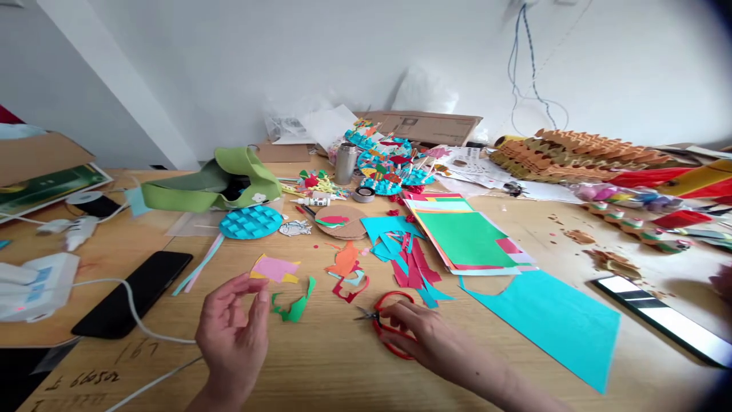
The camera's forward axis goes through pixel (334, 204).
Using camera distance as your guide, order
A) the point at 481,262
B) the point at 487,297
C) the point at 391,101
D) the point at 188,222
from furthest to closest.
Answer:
the point at 391,101 → the point at 188,222 → the point at 481,262 → the point at 487,297

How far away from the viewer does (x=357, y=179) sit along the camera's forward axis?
669mm

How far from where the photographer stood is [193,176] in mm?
413

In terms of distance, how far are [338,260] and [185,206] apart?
0.346 m

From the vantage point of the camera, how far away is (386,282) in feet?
1.181

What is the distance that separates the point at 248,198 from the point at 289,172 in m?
0.315

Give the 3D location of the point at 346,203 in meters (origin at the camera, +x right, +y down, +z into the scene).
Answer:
(0.036, -0.005, 0.546)

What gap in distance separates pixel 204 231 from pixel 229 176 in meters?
0.195

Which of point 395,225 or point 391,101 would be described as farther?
point 391,101

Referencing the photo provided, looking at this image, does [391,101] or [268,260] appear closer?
[268,260]

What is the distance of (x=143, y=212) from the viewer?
45.7 centimetres

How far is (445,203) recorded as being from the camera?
22.46 inches

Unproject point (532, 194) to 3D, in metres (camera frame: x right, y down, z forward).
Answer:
(0.757, -0.053, 0.682)

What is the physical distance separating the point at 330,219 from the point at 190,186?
337 millimetres

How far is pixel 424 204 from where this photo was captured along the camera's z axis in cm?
55.9

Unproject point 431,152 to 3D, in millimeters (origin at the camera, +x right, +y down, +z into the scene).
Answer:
(323, -231, 595)

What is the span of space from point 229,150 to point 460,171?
86.7 centimetres

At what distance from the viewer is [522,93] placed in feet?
2.544

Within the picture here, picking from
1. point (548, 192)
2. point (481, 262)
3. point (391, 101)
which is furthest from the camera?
point (391, 101)

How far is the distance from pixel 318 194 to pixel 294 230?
173 mm

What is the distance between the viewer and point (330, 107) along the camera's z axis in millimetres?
853

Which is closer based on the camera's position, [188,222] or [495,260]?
[495,260]

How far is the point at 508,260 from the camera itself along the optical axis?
413 millimetres
